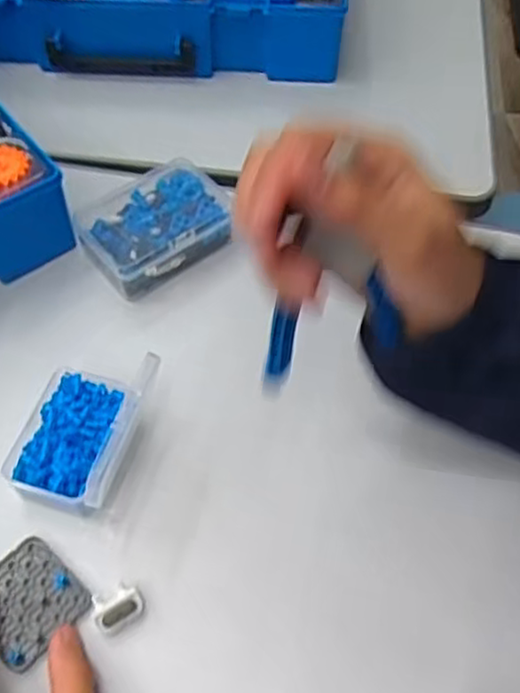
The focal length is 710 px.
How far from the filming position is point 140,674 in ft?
1.13

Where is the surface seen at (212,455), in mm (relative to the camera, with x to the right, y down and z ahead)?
(-27, 62, 402)

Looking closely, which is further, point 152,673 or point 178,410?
point 178,410

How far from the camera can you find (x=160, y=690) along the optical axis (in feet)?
1.11

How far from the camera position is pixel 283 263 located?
294mm

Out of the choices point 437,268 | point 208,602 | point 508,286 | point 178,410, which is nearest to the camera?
point 437,268

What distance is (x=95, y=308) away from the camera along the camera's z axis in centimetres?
46.5

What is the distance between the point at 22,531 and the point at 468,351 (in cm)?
25.0

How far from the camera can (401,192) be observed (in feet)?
0.94

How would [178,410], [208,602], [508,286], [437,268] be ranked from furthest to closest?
[178,410] → [208,602] → [508,286] → [437,268]

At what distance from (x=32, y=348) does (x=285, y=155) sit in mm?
258

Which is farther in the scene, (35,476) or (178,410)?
(178,410)

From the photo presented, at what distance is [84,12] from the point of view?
0.55 metres

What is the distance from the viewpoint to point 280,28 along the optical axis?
0.55m

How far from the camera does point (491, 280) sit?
0.32 m

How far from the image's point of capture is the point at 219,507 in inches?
15.23

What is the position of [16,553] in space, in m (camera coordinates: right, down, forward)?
(-0.128, 0.108, 0.370)

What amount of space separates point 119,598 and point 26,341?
0.600ft

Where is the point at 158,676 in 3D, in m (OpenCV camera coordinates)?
(-0.049, 0.159, 0.343)

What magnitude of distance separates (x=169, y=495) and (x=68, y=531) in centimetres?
5.7

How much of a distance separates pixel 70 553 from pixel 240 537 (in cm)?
9.1

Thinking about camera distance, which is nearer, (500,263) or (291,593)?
(500,263)
